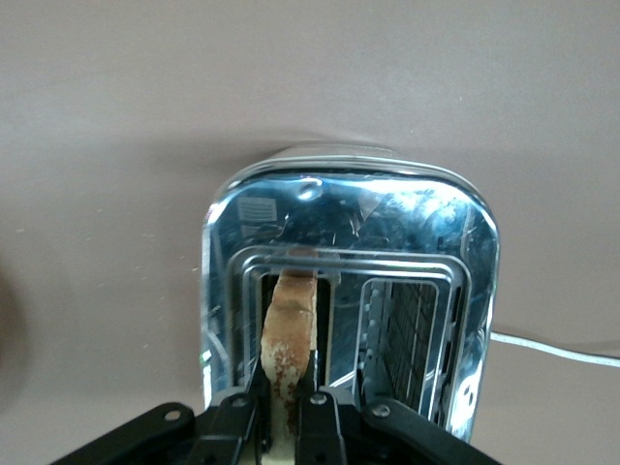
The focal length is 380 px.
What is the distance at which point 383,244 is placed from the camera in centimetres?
18.1

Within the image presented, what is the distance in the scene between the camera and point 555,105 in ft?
1.084

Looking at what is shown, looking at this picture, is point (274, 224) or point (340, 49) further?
point (340, 49)

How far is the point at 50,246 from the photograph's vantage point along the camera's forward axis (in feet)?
1.261

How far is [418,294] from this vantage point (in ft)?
0.734

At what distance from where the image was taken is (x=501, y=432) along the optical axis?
42.4 cm

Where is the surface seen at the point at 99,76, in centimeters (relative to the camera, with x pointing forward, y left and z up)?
(33.8, 19.4, 14.4)

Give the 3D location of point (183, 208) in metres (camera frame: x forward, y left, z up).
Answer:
(0.369, 0.127, 0.025)

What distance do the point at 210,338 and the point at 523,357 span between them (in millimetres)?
351

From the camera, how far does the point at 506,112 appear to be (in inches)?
13.14

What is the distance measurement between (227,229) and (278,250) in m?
0.027

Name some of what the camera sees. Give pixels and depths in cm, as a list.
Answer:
- toaster [425, 223]: 17.9 cm
- toast [290, 320]: 14.3 cm

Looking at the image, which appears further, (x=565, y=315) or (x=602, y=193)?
(x=565, y=315)

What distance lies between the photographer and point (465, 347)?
0.646 feet

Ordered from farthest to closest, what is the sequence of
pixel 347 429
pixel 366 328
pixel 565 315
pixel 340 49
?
pixel 565 315, pixel 340 49, pixel 366 328, pixel 347 429

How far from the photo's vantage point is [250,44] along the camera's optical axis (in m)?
0.327

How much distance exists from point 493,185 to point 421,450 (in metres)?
0.312

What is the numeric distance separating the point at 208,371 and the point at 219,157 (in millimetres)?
210
